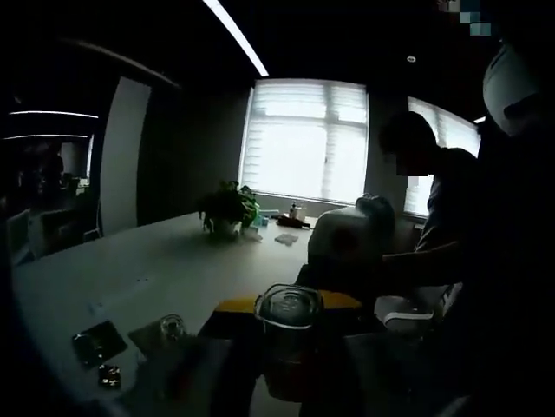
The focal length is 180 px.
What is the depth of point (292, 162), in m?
2.456
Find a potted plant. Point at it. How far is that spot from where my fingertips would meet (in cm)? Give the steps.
Where the fingertips would meet: pixel (277, 279), depth ≈ 12.4 cm
Potted plant: pixel (230, 206), depth ≈ 100.4 cm
Ahead = object depth - fingertip depth = 100.4 - 12.4 = 88.0 cm
Right of the fingertips ≈ -28.2 cm
Down from the fingertips ≈ -6.3 cm
Straight-line distance = sqrt(ahead^2 + right^2 + down^2) = sqrt(88.0^2 + (-28.2)^2 + (-6.3)^2) = 92.6 cm
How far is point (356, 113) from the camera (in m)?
2.148
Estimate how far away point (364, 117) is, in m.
2.132
